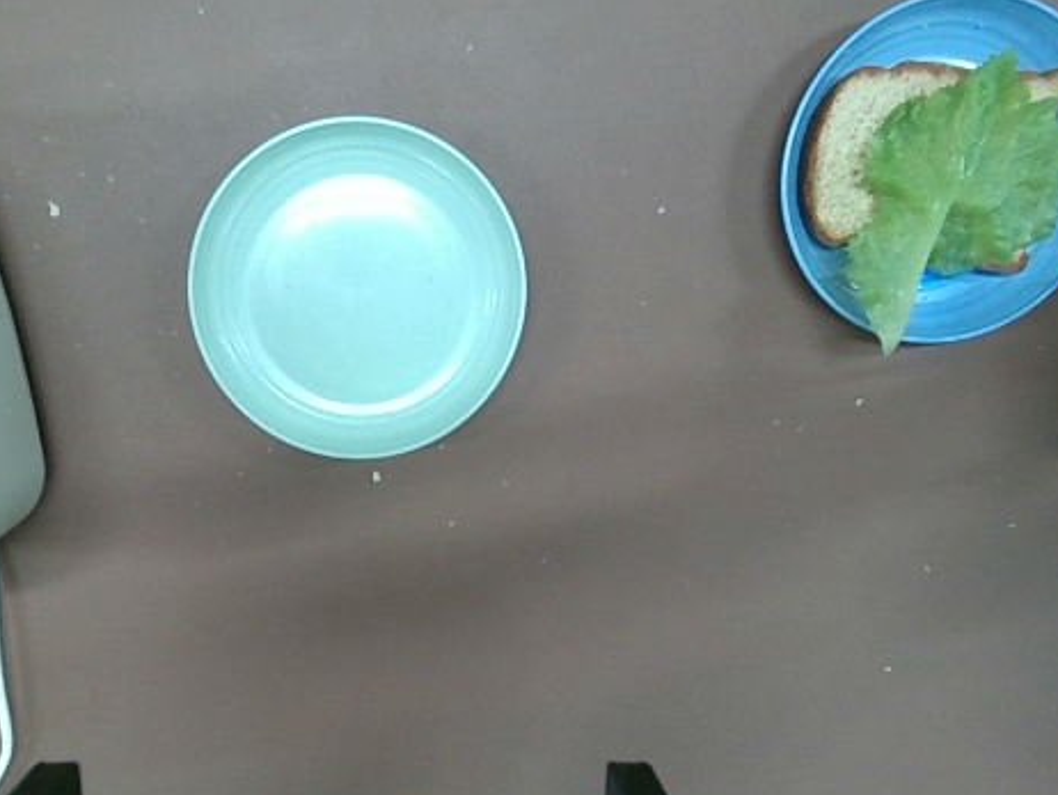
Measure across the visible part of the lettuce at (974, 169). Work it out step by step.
True span ≈ 14.1 cm
Edges: (848, 263), (1056, 109)
Apparent span = √((1056 - 848)² + (263 - 109)²) = 259 px
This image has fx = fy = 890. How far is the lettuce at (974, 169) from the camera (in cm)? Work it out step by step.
Distance = focal length · true span / apparent span = 890 · 14.1 / 259 = 48.5 cm
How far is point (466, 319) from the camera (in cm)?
53.9
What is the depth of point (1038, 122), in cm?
48.8
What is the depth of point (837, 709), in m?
0.614
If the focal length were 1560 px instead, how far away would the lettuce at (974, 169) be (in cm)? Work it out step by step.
Distance = focal length · true span / apparent span = 1560 · 14.1 / 259 = 84.9 cm
